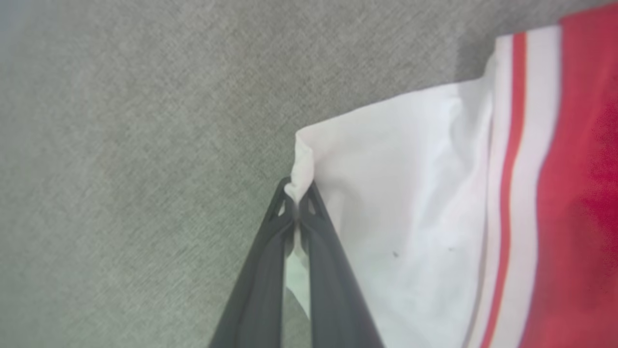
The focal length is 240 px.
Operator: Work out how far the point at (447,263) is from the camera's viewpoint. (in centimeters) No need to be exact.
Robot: 10 centimeters
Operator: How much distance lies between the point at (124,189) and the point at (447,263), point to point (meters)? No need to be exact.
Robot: 0.15 meters
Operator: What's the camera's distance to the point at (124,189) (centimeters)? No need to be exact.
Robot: 11 centimeters
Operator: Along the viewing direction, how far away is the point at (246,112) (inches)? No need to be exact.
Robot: 4 inches
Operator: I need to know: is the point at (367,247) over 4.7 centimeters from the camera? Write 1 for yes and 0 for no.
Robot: 1
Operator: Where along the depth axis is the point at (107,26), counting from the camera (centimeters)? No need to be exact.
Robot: 10 centimeters
